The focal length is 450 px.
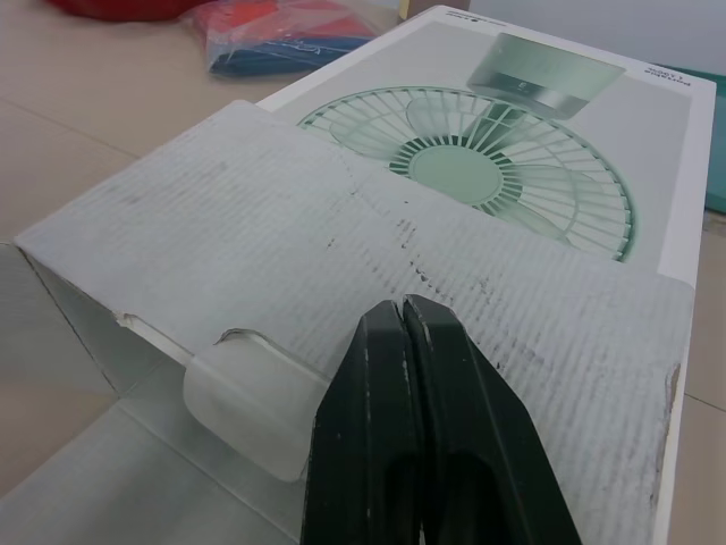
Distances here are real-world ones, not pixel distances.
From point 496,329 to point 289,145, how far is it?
0.09 meters

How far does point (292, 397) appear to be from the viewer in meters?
0.09

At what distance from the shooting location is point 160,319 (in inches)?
3.87

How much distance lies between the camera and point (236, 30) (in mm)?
333

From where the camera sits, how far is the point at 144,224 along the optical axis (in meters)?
0.12

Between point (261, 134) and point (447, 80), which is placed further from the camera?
point (447, 80)

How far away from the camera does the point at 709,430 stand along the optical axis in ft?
0.60

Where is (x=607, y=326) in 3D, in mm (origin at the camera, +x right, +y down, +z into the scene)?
(57, 11, 104)

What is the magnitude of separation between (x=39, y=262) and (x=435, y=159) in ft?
0.38

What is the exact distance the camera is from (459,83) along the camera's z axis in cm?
18.1

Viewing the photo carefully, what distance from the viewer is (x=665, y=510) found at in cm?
7.9

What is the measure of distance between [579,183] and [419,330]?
92mm

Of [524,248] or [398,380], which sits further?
[524,248]

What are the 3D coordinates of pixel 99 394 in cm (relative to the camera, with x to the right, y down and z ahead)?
(-10.2, 4.4, 17.0)

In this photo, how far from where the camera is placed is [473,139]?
155 millimetres

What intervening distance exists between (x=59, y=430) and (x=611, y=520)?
6.91 inches

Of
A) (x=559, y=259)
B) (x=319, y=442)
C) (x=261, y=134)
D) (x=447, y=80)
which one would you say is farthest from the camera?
(x=447, y=80)

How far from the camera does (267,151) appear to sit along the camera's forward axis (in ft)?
0.46

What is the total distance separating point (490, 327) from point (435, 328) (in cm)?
2.6

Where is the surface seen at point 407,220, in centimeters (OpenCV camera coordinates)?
(1.2, -1.6, 12.5)

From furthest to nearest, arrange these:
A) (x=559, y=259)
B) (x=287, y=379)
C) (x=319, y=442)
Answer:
(x=559, y=259)
(x=287, y=379)
(x=319, y=442)

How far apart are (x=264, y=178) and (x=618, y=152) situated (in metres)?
0.12

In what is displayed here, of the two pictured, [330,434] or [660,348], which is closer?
[330,434]
